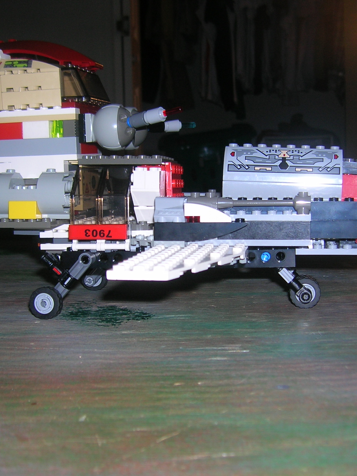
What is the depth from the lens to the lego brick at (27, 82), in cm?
35.3
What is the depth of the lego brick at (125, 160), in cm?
36.9
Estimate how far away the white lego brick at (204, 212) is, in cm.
31.9
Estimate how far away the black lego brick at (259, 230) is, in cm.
32.9
